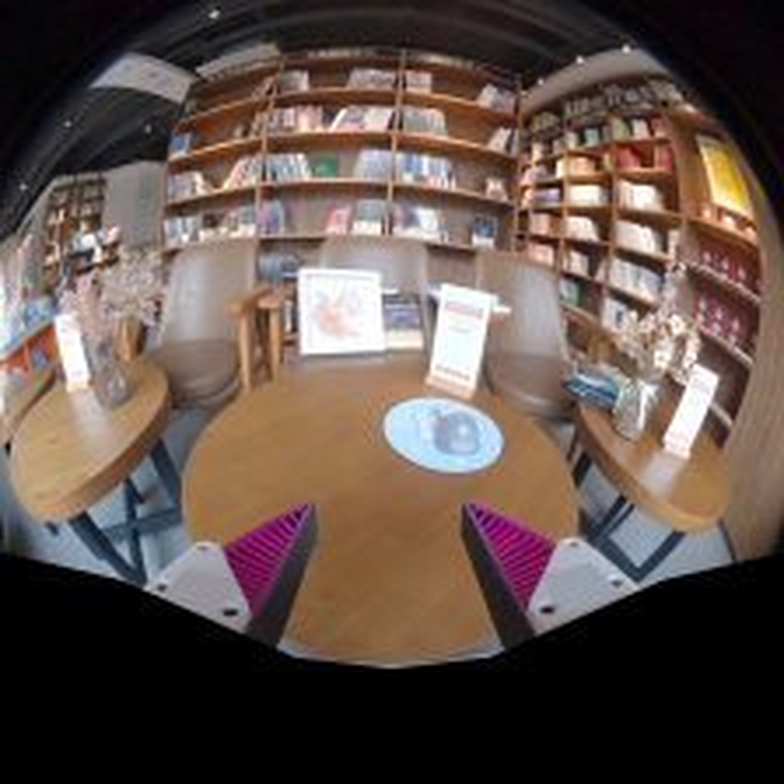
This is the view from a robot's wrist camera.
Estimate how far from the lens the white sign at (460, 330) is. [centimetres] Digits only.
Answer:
58.6
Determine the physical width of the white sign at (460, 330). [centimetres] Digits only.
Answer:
9.3
